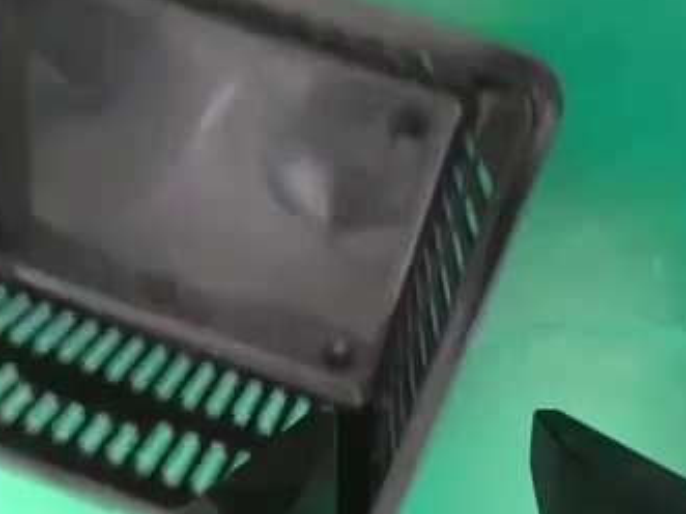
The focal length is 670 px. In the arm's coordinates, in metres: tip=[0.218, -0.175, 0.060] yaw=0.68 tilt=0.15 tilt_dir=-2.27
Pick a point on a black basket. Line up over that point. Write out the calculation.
Black basket: pixel (121, 181)
Going straight down, the gripper lands at: (455, 289)
Gap right in the picture: about -0.095 m
Gap up in the picture: about 0.028 m
Picture right, in the arm's axes = (cos(yaw), sin(yaw)) = (cos(0.68), sin(0.68)) = (0.778, 0.629)
Picture up, in the arm's axes = (-sin(yaw), cos(yaw)) = (-0.629, 0.778)
Move = gap right * picture right + gap up * picture up = -0.095 * (0.778, 0.629) + 0.028 * (-0.629, 0.778) = (-0.092, -0.038) m
New position = tip + move = (0.218, -0.175) + (-0.092, -0.038) = (0.126, -0.213) m
Length of the move = sqrt((-0.092)^2 + (-0.038)^2) = 0.100 m
Lined up already (within 0.02 m)? 0.100 >= 0.02, so no
